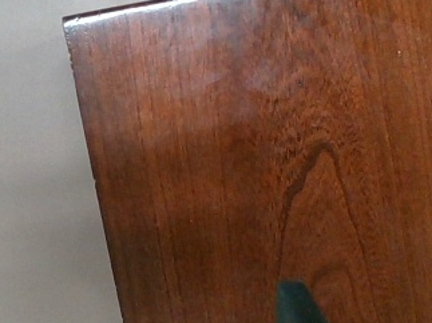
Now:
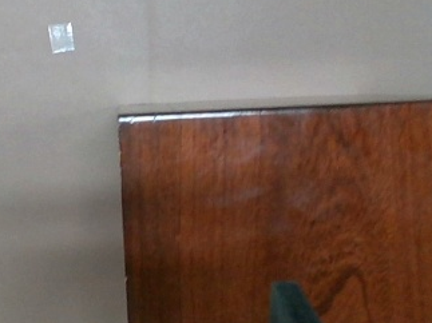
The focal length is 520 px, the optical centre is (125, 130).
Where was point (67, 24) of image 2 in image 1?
out of view
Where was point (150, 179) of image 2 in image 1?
[104, 78]
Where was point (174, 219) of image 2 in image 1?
[134, 115]
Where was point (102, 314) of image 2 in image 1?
[102, 235]
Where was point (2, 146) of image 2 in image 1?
out of view
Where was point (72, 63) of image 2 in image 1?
out of view
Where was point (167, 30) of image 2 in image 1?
out of view
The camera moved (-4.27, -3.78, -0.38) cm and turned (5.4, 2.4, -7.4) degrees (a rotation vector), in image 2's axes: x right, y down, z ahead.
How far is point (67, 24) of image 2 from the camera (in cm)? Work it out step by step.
Match in image 1: out of view, so can't triangulate
Depth: about 55.0 cm
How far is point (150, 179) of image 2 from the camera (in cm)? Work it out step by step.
Match in image 1: (104, 78)
Lens distortion: small
Without the rotation = (104, 78) rotated by (-5.4, -2.4, 7.4) degrees = (86, 123)
Disparity in x = 86 - 150 = -64 px
Pixels from centre = 86 - 125 = -39 px
Depth = (focal length * move right - pixels from centre * move ahead) / disparity = (520 * (-4.27) - (-39) * (-0.38)) / (-64) = (-2220.4 - 14.82) / (-64) = -2235.22 / (-64) = 34.9 cm
